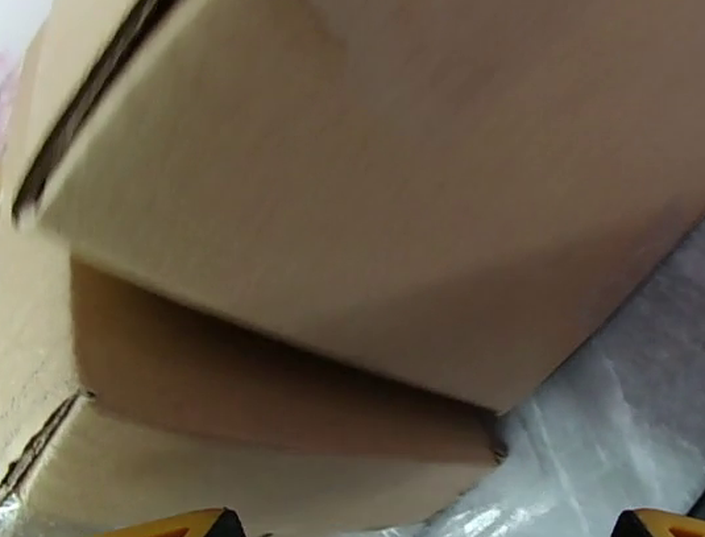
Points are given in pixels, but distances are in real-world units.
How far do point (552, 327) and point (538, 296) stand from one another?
2.2cm

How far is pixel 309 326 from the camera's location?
109 millimetres

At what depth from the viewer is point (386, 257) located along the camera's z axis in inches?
4.09

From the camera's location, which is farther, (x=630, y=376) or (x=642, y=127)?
(x=630, y=376)

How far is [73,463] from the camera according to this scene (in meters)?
0.087

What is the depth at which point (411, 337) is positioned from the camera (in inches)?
4.96

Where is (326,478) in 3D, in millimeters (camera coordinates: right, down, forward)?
(-8, 52, 131)

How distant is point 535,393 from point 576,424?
0.064 feet

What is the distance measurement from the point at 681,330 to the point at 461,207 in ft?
0.358

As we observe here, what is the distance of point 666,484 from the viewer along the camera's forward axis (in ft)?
0.488

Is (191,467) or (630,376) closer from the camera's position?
(191,467)

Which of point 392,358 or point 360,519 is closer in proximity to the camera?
point 392,358

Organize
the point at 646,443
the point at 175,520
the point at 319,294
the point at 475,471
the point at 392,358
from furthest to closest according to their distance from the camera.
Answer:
the point at 475,471, the point at 646,443, the point at 392,358, the point at 319,294, the point at 175,520

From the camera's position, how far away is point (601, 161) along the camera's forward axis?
10.8cm

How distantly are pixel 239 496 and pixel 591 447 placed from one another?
118 millimetres

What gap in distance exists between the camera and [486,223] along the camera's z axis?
0.355 feet

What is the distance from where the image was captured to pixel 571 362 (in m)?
0.184

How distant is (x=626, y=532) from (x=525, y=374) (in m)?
0.089

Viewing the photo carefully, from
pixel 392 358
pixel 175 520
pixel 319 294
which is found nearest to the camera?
pixel 175 520

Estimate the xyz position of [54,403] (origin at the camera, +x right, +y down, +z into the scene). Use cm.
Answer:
(-5.2, 2.3, 8.3)

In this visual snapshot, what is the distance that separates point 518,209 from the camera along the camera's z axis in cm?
10.9

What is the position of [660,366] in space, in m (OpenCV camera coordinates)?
(0.101, 0.033, 0.161)

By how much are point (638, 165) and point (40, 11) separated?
0.746 meters
